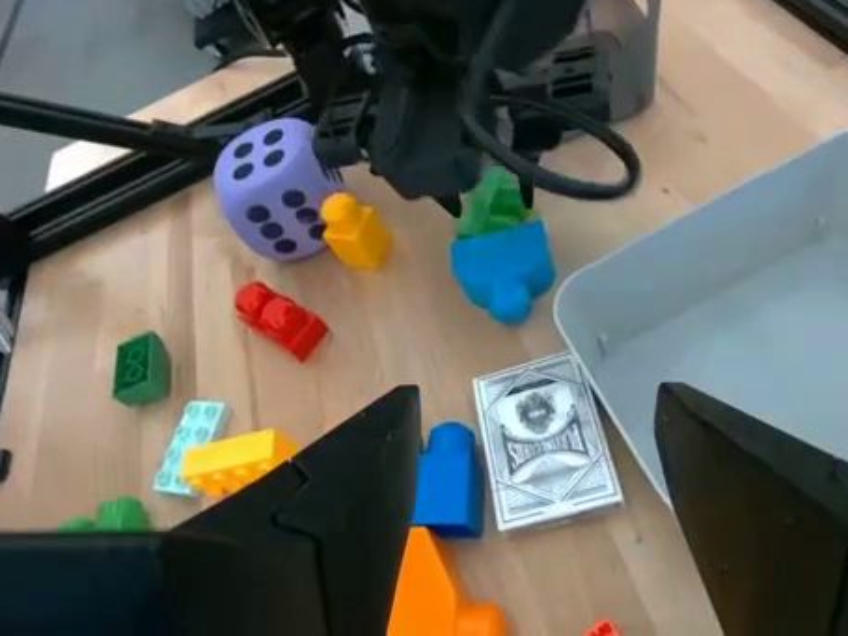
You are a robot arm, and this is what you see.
[request] On which side, left or right, of the fingers is the small green plastic brick at (x=142, y=355)?
[reply] Left.
[request] Is the gripper more to the left than the yellow brick at (x=224, y=465) is?
[reply] No.
[request] Are my finger tips less than 40 centimetres off from the blue plastic brick at (x=502, y=263)?
[reply] Yes.
[request] how much to nudge the hand left or right for the grey bin at (x=804, y=301)
(in cm) Don't use digits.
[reply] Seventeen centimetres to the right.
[request] For pointing straight at the yellow brick at (x=224, y=465), is the needed shift up or down in the camera frame?
[reply] Down.
